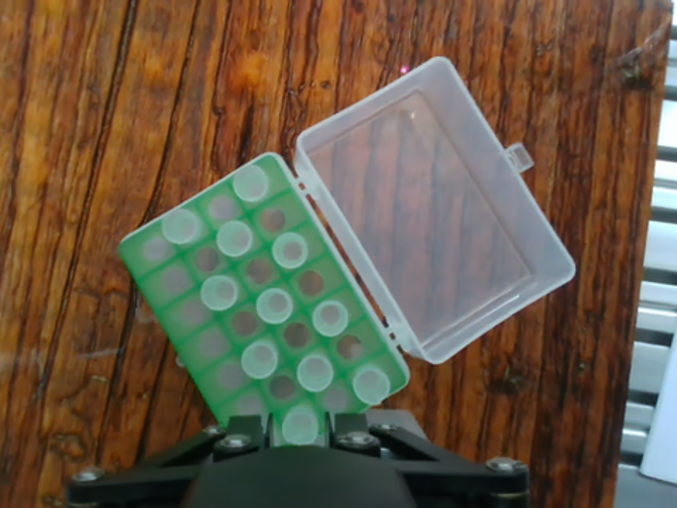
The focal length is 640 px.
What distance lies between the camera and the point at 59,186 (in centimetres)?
41.7

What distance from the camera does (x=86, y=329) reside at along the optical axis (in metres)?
0.416

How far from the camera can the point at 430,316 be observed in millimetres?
419

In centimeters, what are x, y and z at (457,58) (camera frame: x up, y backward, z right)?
(12.8, -42.3, 7.8)

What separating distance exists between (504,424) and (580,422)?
4.9cm

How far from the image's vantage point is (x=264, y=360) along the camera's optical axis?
276mm

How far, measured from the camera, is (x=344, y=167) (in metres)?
0.418

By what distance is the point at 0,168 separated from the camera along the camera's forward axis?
416 mm

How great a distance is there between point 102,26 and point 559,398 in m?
0.387

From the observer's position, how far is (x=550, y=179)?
1.387 ft

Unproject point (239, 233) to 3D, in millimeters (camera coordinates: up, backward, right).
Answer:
(9, -274, -43)

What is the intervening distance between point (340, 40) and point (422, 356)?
0.740ft

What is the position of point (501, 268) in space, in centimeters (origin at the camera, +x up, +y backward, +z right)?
(-1.0, -42.1, 10.6)

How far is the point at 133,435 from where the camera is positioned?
1.363ft

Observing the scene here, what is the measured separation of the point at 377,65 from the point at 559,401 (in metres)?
0.249

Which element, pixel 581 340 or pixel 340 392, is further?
pixel 581 340

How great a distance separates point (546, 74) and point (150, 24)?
0.263 m

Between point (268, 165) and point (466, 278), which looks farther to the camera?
point (466, 278)

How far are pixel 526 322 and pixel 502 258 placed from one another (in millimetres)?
44

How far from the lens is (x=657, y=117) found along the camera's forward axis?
16.75 inches

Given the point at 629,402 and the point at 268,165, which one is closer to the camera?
the point at 268,165
